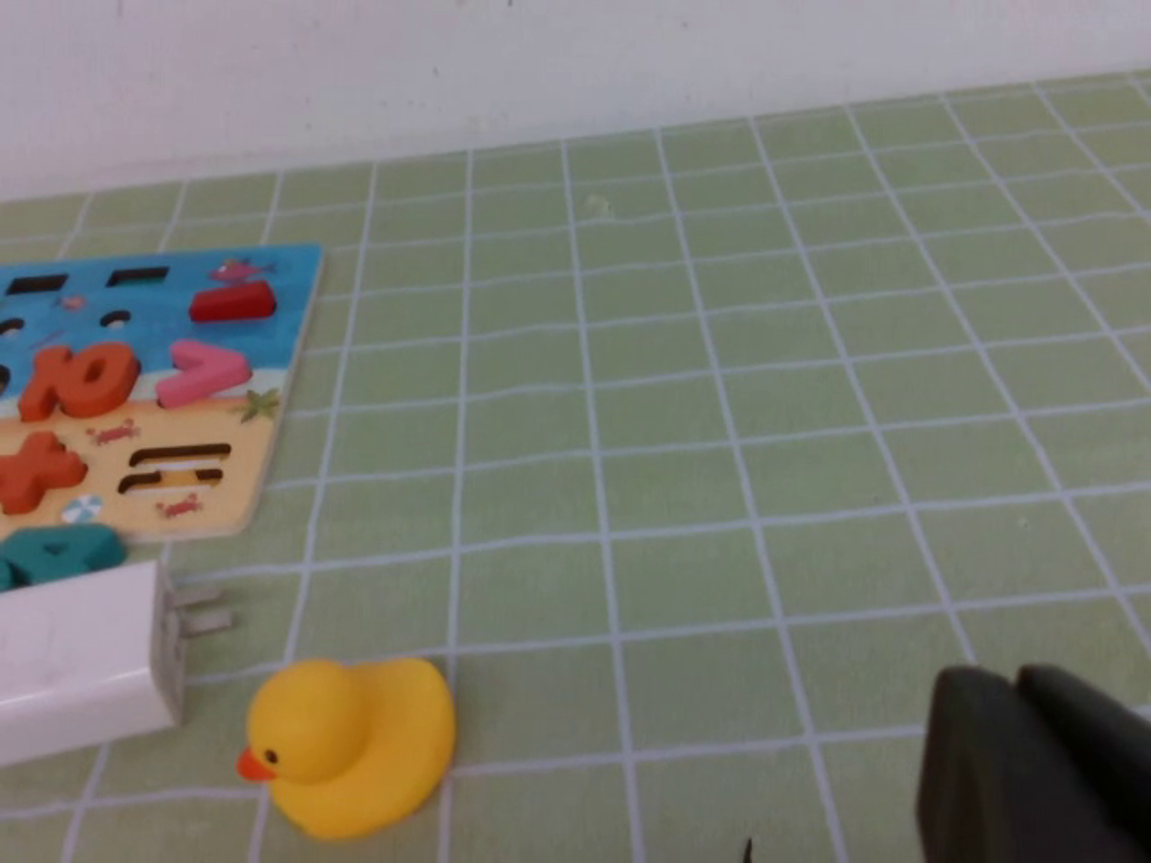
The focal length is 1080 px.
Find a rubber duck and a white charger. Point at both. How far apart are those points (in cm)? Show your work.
Rubber duck: at (351, 741), depth ≈ 24.2 cm
White charger: at (81, 664), depth ≈ 26.4 cm
Offset across the image ≈ 7.0 cm
Depth offset = 26.4 - 24.2 = 2.2 cm
Total distance = √(offset across the image² + depth offset²) = √(7.0² + 2.2²) = 7.3 cm
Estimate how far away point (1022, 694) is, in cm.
10.4
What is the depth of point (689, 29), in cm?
45.4
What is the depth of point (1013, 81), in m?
0.48
